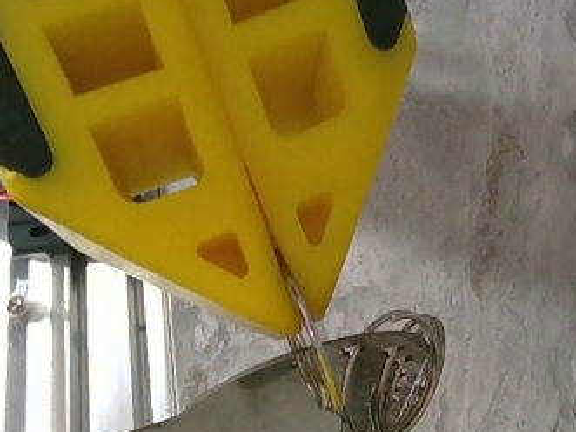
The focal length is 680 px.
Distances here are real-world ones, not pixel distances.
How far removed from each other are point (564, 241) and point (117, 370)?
0.256 metres

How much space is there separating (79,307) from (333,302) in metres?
0.134

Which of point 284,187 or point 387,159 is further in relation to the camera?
point 387,159

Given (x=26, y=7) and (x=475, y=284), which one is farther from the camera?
(x=475, y=284)

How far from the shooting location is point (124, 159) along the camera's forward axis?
0.084 meters

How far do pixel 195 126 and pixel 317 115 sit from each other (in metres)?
0.020

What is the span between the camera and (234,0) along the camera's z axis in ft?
0.276

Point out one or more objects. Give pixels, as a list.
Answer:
- keyring (381, 370)

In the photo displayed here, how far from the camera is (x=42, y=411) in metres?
0.333

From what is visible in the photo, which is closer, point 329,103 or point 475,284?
point 329,103

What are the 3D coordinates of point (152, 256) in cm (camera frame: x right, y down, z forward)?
(-1.6, 0.5, 8.1)

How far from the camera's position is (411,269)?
37.3cm

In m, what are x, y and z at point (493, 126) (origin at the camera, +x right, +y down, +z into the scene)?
(0.130, -0.057, 0.425)

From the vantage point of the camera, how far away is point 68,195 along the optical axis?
0.078m

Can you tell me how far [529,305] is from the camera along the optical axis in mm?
362

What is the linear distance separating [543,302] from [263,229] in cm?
31.8

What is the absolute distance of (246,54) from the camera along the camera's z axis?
0.262ft

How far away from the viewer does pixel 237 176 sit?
0.082m
